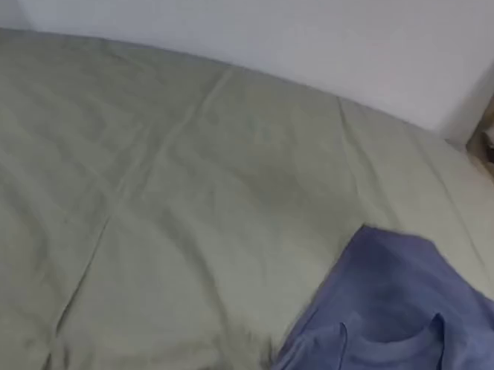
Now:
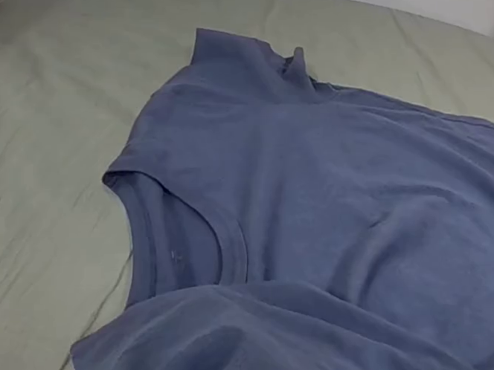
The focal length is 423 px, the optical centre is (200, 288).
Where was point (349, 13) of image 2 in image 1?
[294, 98]
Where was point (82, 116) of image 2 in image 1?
out of view
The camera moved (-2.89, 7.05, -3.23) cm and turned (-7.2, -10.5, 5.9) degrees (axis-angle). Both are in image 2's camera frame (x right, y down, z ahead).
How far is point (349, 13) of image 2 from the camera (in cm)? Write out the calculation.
Match in image 1: (294, 98)
Lens distortion: too large to triangulate
Depth by eye: about 75.8 cm
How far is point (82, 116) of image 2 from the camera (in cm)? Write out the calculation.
Match in image 1: out of view, so can't triangulate
Depth by eye: about 40.9 cm
